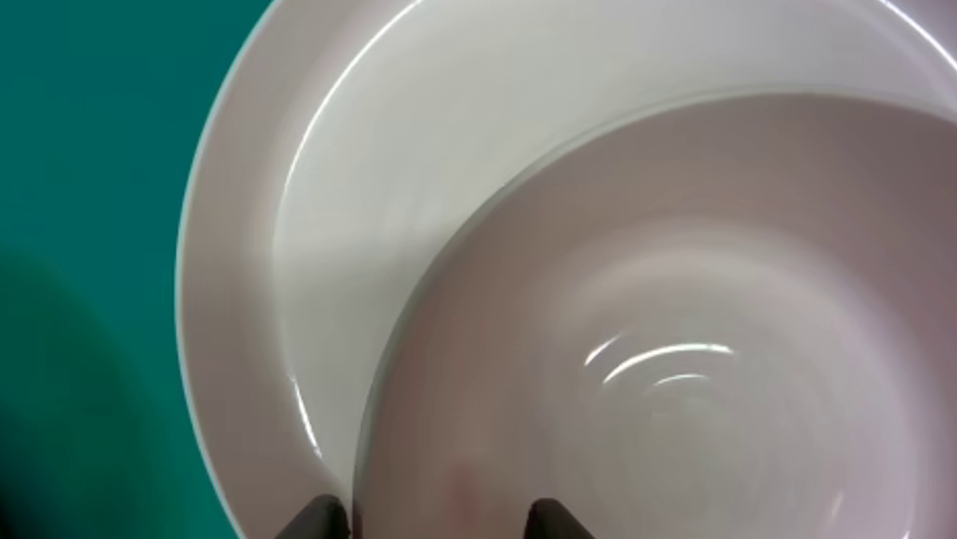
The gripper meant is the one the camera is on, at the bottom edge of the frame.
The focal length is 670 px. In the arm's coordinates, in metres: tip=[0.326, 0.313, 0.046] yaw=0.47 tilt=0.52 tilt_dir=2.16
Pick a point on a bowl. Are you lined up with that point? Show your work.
Bowl: at (746, 333)
Where the gripper would land: (440, 498)
Offset right in the picture ≈ 0.059 m
Offset up in the picture ≈ 0.030 m
Picture right, in the arm's axes = (cos(yaw), sin(yaw)) = (cos(0.47), sin(0.47)) = (0.892, 0.453)
Picture up, in the arm's axes = (-sin(yaw), cos(yaw)) = (-0.453, 0.892)
Move = offset right * picture right + offset up * picture up = 0.059 * (0.892, 0.453) + 0.030 * (-0.453, 0.892) = (0.039, 0.053) m
Target = tip + move = (0.326, 0.313) + (0.039, 0.053) = (0.365, 0.366) m
Distance to move = sqrt(0.039^2 + 0.053^2) = 0.066 m
Lined up (within 0.02 m)? 0.066 >= 0.02, so no
